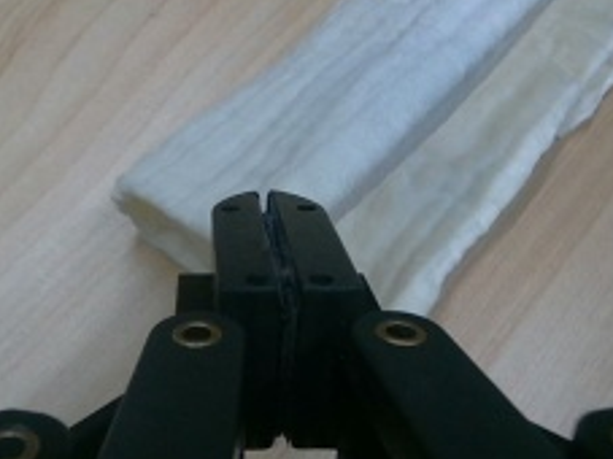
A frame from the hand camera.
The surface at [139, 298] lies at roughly 6.1 inches from the camera.
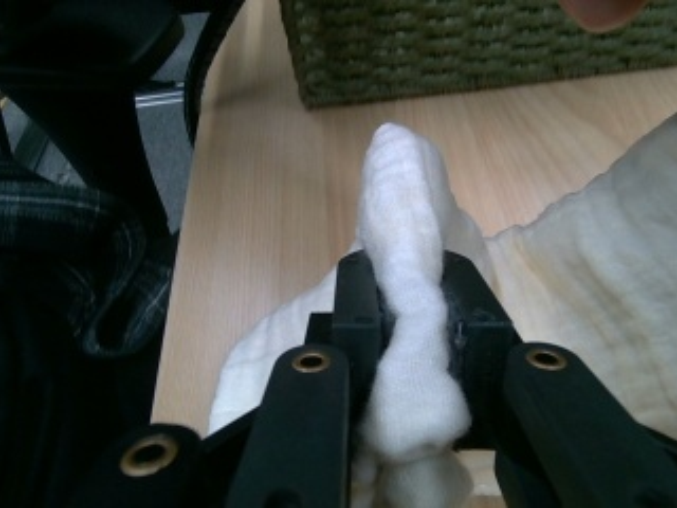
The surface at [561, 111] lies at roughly 10.9 inches from the camera.
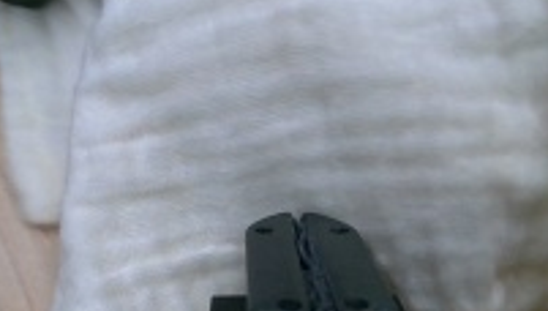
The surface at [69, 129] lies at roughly 4.9 inches from the camera.
